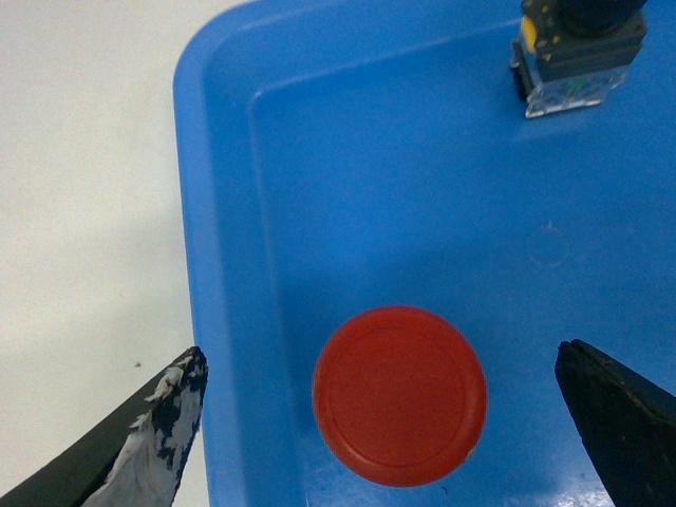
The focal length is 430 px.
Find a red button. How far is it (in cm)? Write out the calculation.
Pixel: (398, 394)
Opposite edges: (313, 397), (487, 397)
Span in the image = 487 − 313 = 174 px
True span ≈ 3.7 cm
Depth = focal length × true span / span in the image = 430 × 3.7 / 174 = 9.1 cm
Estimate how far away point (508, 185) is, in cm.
17.2
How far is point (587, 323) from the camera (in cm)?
15.5
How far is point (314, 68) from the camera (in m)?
0.194
